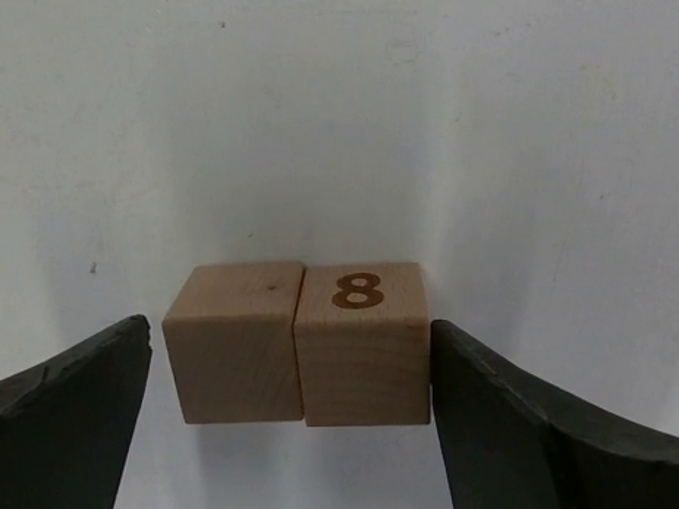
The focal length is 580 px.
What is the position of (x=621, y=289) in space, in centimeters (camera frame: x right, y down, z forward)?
(7.2, 0.9, 15.1)

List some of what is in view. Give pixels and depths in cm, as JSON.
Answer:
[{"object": "plain cube", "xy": [233, 343], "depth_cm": 12.9}]

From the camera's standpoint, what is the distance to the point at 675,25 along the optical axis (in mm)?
125

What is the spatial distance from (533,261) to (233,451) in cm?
10.7

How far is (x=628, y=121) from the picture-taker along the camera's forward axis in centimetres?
13.3

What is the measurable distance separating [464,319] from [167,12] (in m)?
0.11

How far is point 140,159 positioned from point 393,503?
13.2 cm

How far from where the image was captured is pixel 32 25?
13.0 centimetres

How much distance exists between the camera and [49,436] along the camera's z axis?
0.09 m

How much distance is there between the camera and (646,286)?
0.493 ft

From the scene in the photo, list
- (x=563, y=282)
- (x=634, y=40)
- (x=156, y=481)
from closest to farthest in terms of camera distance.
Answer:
(x=634, y=40) < (x=563, y=282) < (x=156, y=481)

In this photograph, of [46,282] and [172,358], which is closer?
[172,358]

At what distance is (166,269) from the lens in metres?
0.15

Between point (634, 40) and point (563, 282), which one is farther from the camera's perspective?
point (563, 282)

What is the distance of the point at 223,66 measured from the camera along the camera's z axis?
132mm

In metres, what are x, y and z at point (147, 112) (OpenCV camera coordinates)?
(-0.047, -0.034, 0.137)

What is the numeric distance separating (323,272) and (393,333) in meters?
0.03

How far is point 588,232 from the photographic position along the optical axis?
14.5 centimetres
